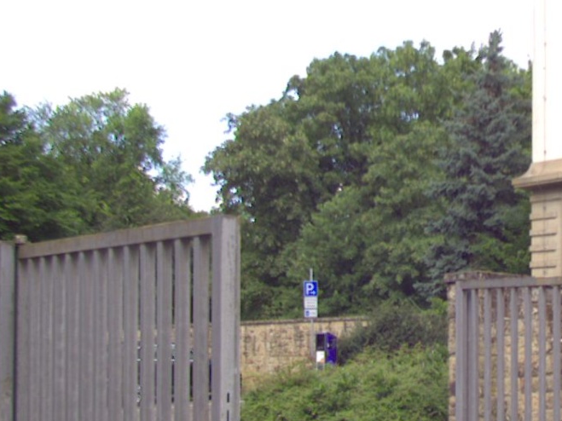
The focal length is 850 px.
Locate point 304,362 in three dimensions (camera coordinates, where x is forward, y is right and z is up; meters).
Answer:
(27.83, 0.79, -4.85)

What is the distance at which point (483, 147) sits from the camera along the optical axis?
86.5ft

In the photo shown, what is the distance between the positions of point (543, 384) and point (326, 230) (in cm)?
3250

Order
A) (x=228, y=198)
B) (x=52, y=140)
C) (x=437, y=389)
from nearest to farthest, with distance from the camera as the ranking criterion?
(x=437, y=389), (x=228, y=198), (x=52, y=140)

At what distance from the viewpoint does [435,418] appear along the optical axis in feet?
36.5

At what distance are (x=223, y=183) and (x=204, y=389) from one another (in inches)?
1912

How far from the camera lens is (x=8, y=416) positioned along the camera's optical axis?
6663 millimetres

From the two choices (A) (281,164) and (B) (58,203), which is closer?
(A) (281,164)

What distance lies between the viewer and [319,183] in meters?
61.1

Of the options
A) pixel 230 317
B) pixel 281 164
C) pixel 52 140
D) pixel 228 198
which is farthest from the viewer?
pixel 52 140

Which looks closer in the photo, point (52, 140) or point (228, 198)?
point (228, 198)

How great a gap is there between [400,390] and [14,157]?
47.0 meters

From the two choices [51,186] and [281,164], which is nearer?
[281,164]

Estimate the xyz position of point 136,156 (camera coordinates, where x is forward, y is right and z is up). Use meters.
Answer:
(72.61, -11.45, 4.03)

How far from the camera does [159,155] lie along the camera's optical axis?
73340mm

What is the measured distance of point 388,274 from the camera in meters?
37.8

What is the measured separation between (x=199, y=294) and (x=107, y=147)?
2737 inches

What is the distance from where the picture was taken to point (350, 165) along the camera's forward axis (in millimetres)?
56553

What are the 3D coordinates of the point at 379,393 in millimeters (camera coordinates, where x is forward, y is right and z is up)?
(11285, 1327, -2389)

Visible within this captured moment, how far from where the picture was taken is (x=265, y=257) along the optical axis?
5628cm

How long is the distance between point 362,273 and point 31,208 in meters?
22.0

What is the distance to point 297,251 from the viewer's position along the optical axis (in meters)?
49.1

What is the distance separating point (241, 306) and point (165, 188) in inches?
2848
